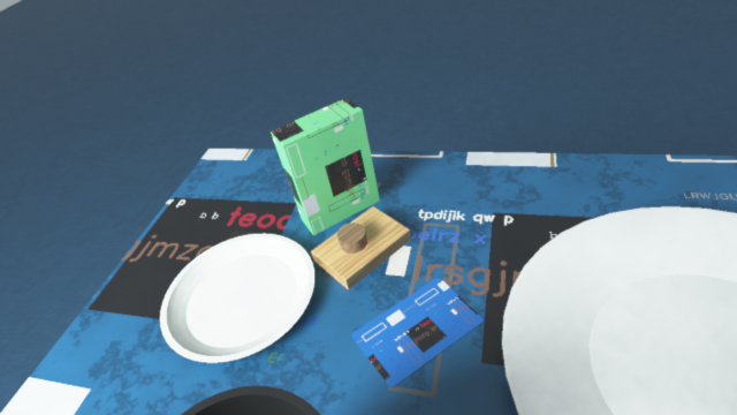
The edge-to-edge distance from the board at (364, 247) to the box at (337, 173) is 1.5 cm.
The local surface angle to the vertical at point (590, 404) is 73 deg.
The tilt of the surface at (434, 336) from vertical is 90 deg.
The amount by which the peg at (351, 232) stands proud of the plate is 1.3 cm.
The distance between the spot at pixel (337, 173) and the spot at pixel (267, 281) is 11.3 cm.
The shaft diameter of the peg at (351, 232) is 2.4 cm.
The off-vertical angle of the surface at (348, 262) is 90 deg.
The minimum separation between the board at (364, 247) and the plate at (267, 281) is 0.4 cm.
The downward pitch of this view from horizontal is 42 deg.
